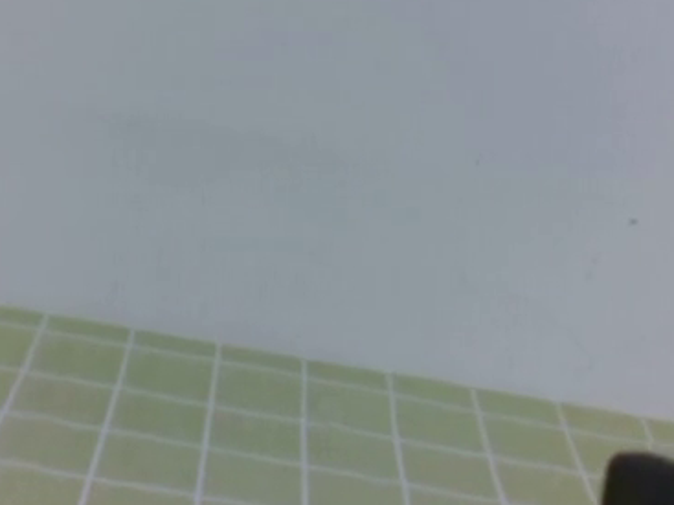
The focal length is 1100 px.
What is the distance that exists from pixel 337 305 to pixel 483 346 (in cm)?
7.6

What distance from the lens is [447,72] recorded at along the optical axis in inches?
19.21

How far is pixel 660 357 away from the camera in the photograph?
56.8cm

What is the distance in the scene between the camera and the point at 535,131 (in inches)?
19.87

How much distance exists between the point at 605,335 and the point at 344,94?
182 millimetres

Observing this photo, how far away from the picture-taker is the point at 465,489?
494 mm

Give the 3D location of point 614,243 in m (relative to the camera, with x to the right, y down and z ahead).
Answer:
(0.129, -0.005, 0.536)

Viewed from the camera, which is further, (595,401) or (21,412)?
(595,401)

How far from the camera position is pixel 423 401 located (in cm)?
54.8

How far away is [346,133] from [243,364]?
12.5 centimetres

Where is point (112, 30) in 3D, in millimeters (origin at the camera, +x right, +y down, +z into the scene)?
(-97, -96, 469)

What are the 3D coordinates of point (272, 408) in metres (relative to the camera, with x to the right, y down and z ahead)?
(-0.030, 0.072, 0.508)

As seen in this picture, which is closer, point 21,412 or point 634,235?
point 21,412

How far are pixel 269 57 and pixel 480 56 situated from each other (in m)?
0.091

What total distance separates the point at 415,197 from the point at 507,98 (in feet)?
0.201

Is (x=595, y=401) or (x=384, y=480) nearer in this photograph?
(x=384, y=480)

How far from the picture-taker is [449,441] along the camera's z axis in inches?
20.57

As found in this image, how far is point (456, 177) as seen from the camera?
513mm

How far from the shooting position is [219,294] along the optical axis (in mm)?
536

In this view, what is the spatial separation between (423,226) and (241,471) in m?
0.145

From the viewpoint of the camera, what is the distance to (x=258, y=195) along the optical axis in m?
0.513
